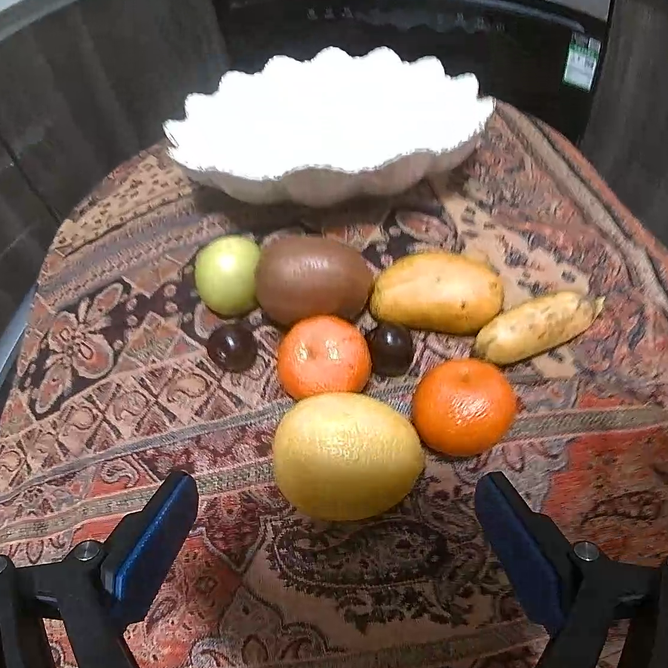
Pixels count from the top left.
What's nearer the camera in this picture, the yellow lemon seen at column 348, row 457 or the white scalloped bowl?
The yellow lemon.

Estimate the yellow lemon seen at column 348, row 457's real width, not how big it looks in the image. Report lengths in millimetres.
The yellow lemon seen at column 348, row 457: about 61 mm.

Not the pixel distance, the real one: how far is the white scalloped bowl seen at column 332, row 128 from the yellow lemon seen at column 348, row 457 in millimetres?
roughly 333 mm

